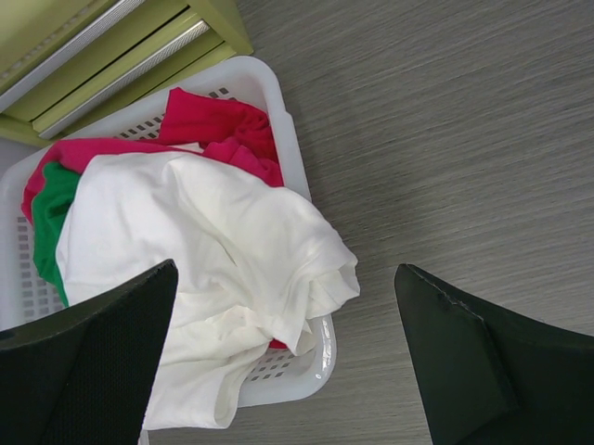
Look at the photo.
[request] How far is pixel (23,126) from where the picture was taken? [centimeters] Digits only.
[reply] 40.4
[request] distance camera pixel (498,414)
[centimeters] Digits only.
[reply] 7.8
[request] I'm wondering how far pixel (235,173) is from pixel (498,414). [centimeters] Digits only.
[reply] 22.5
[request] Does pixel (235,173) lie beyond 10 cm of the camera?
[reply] yep
